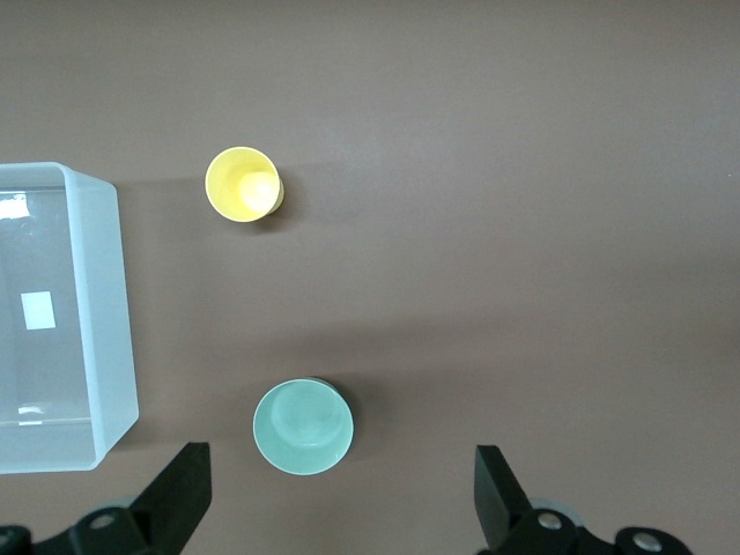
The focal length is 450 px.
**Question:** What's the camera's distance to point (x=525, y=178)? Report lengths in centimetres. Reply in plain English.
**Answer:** Relative to the camera, point (x=525, y=178) sits at a depth of 54.4 centimetres.

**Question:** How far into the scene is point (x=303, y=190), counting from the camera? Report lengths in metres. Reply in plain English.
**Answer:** Point (x=303, y=190) is at a depth of 0.542 metres.

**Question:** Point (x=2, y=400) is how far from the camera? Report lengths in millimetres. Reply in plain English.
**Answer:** The estimated depth of point (x=2, y=400) from the camera is 564 millimetres.

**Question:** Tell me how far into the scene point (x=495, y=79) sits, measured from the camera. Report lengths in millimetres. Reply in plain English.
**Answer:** Point (x=495, y=79) appears at a camera distance of 529 millimetres.

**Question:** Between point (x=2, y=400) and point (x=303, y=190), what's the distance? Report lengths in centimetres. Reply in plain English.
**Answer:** The 3D distance between point (x=2, y=400) and point (x=303, y=190) comes to 46.6 centimetres.

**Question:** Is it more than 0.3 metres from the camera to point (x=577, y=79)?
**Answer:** yes

